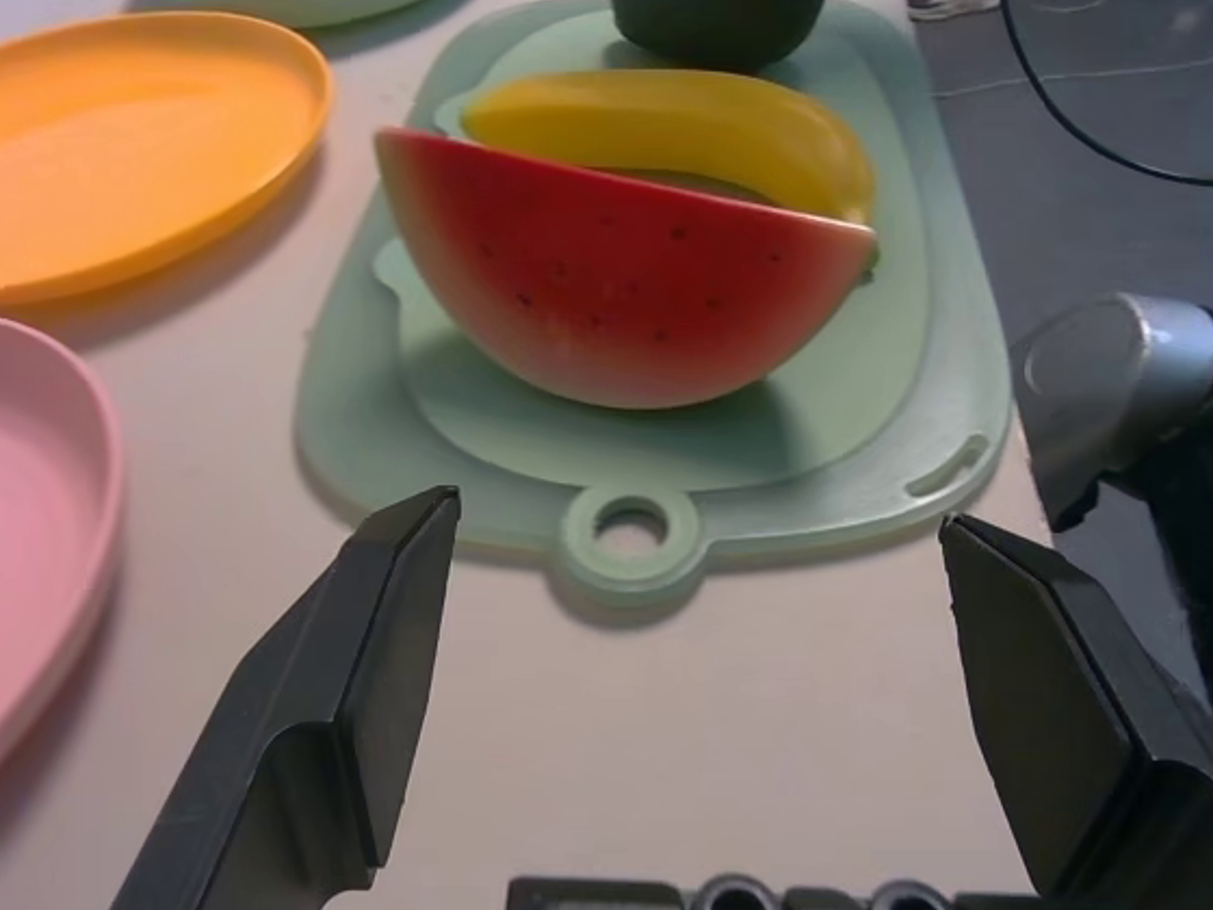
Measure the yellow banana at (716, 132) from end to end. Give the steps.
Physical size: about 13.9 cm
Opposite edges: (497, 87), (869, 164)
Apparent size = sqrt((869 - 497)^2 + (164 - 87)^2) = 380 px
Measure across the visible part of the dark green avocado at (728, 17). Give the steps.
Physical size: about 8.6 cm
Opposite edges: (616, 17), (817, 17)
Apparent size = 817 - 616 = 201 px
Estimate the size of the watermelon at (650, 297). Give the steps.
Physical size: about 10.9 cm
Opposite edges: (407, 246), (816, 333)
Apparent size = sqrt((816 - 407)^2 + (333 - 246)^2) = 418 px
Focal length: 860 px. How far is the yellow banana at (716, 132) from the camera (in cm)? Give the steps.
Depth = focal length * physical size / apparent size = 860 * 13.9 / 380 = 31.5 cm
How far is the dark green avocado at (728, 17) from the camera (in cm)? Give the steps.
Depth = focal length * physical size / apparent size = 860 * 8.6 / 201 = 36.8 cm
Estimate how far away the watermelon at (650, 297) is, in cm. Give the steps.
Depth = focal length * physical size / apparent size = 860 * 10.9 / 418 = 22.4 cm
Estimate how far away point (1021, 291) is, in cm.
137.9
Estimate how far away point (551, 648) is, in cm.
20.1
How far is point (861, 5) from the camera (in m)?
0.402
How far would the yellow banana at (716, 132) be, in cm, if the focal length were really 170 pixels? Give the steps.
Depth = focal length * physical size / apparent size = 170 * 13.9 / 380 = 6.2 cm
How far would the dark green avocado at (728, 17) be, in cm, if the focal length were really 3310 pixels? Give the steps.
Depth = focal length * physical size / apparent size = 3310 * 8.6 / 201 = 141.6 cm
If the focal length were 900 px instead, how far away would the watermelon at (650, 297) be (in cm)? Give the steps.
Depth = focal length * physical size / apparent size = 900 * 10.9 / 418 = 23.5 cm
